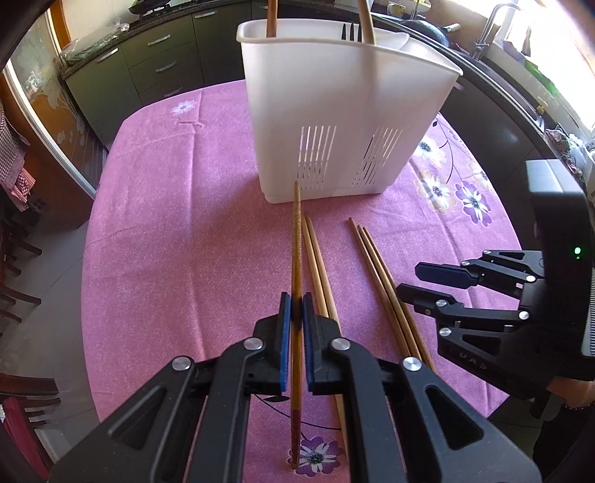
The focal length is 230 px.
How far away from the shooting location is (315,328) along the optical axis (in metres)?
0.091

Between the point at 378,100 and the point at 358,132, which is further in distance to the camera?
the point at 358,132

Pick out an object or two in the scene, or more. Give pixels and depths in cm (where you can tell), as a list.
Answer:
- fork (351, 33)
- pink floral tablecloth (167, 230): 20.6 cm
- smooth white plastic caddy (334, 111): 12.3 cm

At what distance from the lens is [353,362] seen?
70 millimetres

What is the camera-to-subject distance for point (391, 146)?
0.526 feet

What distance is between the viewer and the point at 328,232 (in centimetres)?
21.4

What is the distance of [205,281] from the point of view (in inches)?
7.44

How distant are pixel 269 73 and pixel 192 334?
0.642 feet

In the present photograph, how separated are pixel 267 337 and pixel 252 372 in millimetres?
20

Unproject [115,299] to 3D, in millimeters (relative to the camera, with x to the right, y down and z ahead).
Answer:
(-181, 56, 173)

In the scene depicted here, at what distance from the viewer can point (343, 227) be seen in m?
0.216

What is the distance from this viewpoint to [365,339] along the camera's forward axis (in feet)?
0.580

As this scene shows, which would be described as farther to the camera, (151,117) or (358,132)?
(151,117)

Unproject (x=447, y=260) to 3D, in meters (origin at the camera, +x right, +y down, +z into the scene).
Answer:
(0.165, 0.017, 0.208)

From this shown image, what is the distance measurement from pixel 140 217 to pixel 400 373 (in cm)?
26.4

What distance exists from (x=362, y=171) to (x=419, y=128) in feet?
0.215

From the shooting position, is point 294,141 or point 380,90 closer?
point 380,90

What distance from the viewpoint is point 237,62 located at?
125.8 centimetres
